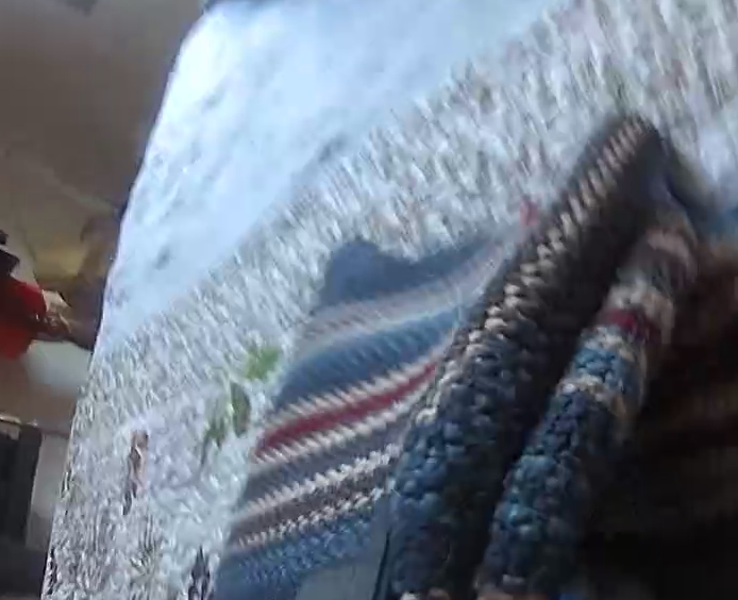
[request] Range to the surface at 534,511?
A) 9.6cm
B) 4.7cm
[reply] A
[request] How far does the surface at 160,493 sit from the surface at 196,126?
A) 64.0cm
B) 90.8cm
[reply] A
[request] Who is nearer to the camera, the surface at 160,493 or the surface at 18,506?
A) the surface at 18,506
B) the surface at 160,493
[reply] B
